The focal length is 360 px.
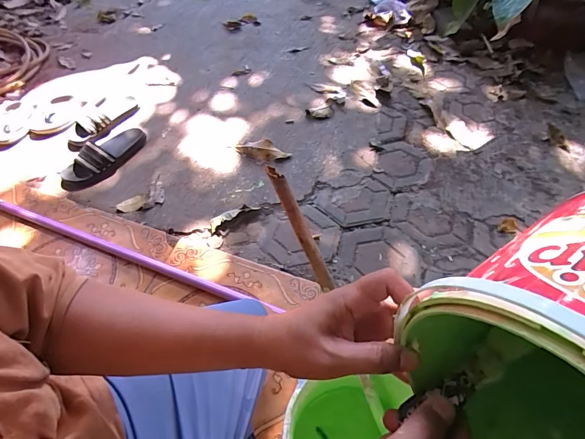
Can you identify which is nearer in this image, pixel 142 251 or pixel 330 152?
pixel 142 251

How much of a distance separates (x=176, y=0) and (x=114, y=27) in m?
0.388

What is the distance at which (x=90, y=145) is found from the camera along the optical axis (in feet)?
3.361

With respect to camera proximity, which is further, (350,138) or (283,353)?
(350,138)

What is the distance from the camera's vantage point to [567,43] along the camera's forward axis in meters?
1.365

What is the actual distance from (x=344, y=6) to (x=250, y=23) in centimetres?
48.2

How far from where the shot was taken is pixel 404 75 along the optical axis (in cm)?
134.8

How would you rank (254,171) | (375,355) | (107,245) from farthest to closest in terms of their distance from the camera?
(254,171) > (107,245) > (375,355)

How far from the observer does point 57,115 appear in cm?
118.4

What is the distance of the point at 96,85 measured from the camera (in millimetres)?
1319

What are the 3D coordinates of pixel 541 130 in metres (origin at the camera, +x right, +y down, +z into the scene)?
(0.797, -0.291, 1.170)

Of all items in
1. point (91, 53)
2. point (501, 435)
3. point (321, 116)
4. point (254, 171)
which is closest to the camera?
point (501, 435)

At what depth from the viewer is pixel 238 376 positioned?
535mm

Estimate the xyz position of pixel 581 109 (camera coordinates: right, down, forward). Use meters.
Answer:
(1.004, -0.387, 1.274)

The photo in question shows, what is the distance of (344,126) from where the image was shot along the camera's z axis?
118.1 cm

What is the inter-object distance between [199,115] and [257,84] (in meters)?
0.271

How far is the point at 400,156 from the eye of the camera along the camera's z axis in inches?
43.46

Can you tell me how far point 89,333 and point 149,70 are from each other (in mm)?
1338

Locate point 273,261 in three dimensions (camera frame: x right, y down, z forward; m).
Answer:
(-0.049, 0.101, 0.880)

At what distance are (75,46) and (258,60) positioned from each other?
0.817 meters

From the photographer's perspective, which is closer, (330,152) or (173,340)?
(173,340)

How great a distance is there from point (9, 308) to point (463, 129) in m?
1.251

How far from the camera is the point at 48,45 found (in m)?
1.467
